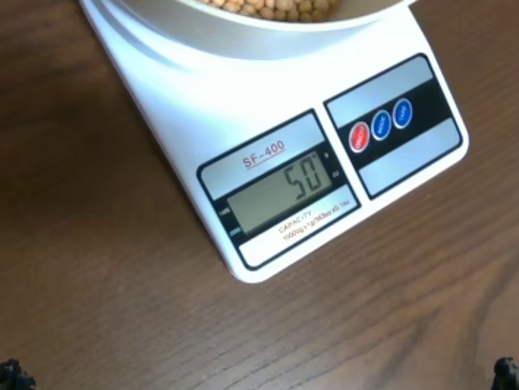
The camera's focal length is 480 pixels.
the display real-world length (cm): 5
the display grasp width (cm): 2
the display observed depth (cm): 23
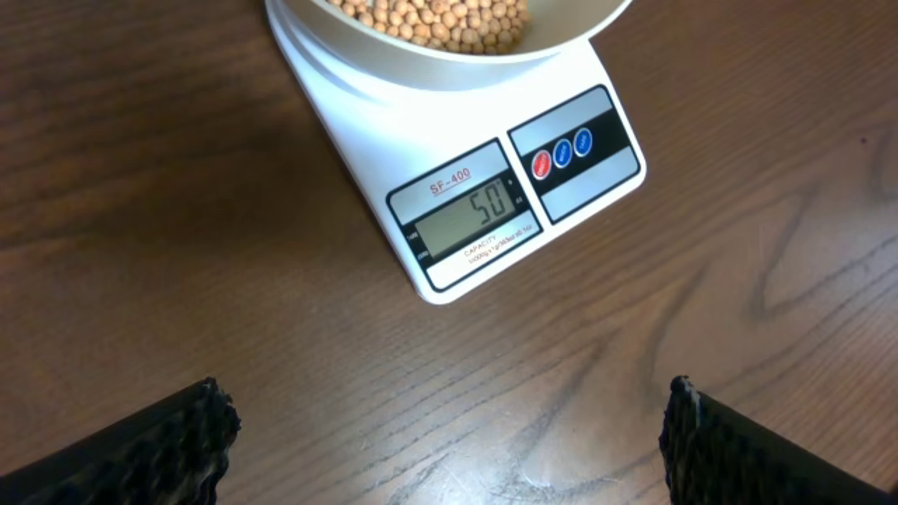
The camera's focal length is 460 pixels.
the display observed depth (cm): 23
